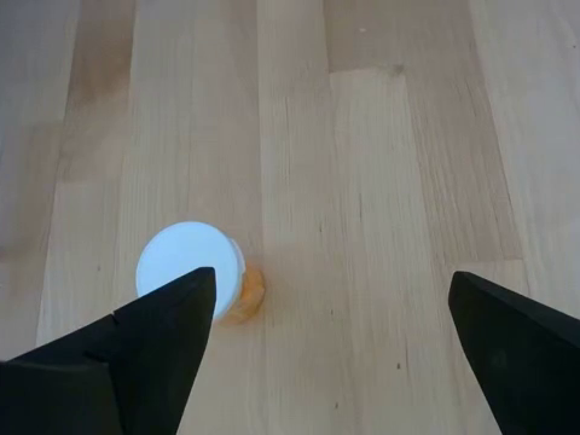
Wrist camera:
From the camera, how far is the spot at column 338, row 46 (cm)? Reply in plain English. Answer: The range from the camera to the spot at column 338, row 46 is 26.2 cm.
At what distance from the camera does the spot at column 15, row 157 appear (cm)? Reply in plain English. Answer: The distance between the camera and the spot at column 15, row 157 comes out to 27.9 cm.
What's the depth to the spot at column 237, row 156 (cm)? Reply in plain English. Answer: From where the picture was taken, the spot at column 237, row 156 is about 25.1 cm away.
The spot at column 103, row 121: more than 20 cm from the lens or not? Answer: Yes.
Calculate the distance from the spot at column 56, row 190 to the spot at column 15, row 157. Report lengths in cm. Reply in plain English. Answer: The estimated distance from the spot at column 15, row 157 to the spot at column 56, row 190 is 4.6 cm.
